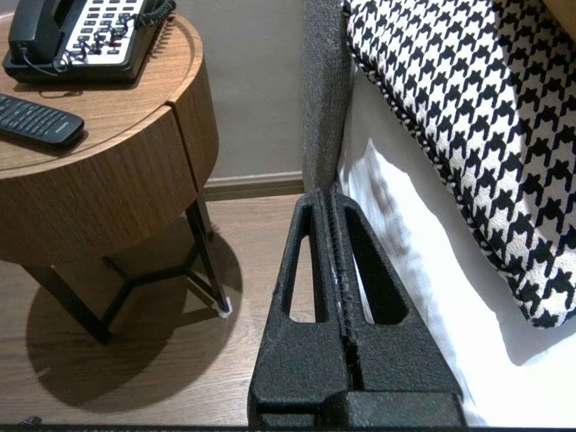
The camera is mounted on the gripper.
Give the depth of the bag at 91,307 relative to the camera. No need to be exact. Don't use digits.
not in the image
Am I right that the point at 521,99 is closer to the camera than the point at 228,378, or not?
yes
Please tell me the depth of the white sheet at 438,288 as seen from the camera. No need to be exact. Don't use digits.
thirty-three centimetres
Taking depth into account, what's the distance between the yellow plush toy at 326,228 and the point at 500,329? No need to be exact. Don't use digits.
not in view
